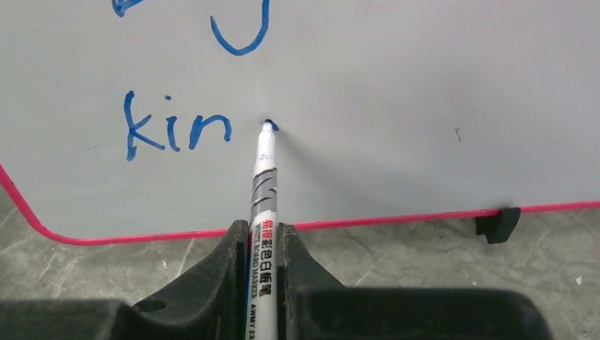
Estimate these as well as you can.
The camera is separated from the spot at x=17, y=241 by 26 centimetres.
From where the picture was taken, the marker located at x=263, y=182 is about 15 centimetres away.
Of the spot at x=361, y=111 and the spot at x=237, y=251, the camera is closer to the spot at x=237, y=251.
The distance from the spot at x=494, y=194 to the spot at x=430, y=98 is 9 centimetres.
Along the camera's viewing axis, the spot at x=477, y=46 is 18 centimetres out.
The spot at x=494, y=194 has a depth from the camera of 25 centimetres.
The distance separating the marker located at x=263, y=182 and the spot at x=477, y=46 is roughly 11 centimetres.
Between the spot at x=40, y=265 and the spot at x=430, y=98, the object deeper in the scene is the spot at x=40, y=265.
